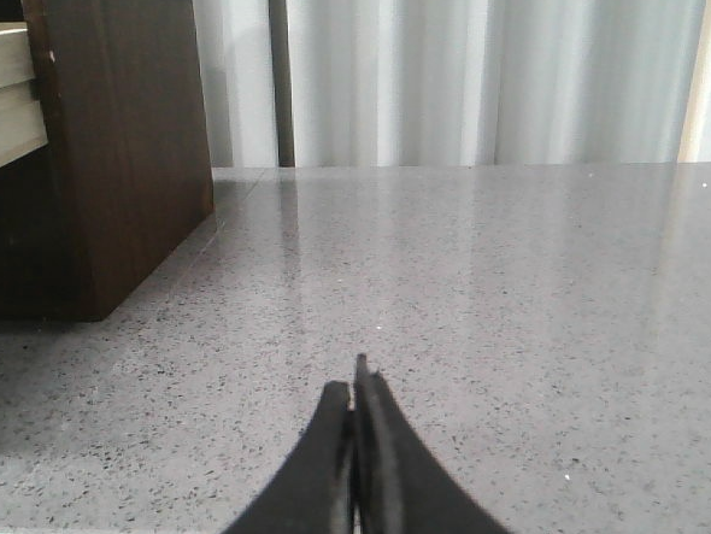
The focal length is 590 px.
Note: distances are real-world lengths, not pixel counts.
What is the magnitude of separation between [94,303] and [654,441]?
321 millimetres

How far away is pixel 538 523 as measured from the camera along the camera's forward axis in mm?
225

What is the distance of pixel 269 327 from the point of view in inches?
14.66

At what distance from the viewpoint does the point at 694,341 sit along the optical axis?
1.148ft

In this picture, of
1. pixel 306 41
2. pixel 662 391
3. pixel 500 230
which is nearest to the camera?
pixel 662 391

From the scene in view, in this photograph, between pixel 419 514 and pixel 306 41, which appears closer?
pixel 419 514

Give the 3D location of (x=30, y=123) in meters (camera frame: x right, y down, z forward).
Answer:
(-0.175, -0.077, 0.319)

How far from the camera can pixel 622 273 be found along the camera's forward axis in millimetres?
446

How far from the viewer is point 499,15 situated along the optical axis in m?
0.73

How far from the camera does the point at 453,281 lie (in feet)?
1.43

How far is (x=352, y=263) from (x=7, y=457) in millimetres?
272

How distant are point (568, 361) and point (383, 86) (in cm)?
50.1

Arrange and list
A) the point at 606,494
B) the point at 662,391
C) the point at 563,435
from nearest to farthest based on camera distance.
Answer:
the point at 606,494 → the point at 563,435 → the point at 662,391

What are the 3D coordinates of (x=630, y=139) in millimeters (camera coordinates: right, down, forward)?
(358, -166, 781)

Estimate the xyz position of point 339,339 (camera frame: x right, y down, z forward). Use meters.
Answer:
(-0.010, 0.043, 0.357)

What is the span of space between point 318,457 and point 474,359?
26.0 cm

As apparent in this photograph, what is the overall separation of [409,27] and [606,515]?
0.63 m

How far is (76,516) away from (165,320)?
6.48 inches

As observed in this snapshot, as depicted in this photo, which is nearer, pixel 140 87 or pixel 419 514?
pixel 419 514

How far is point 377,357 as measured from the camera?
33.7cm

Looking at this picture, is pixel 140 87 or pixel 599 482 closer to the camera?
pixel 599 482

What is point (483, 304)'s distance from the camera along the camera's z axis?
40.0 cm

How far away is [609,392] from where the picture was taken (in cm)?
30.3
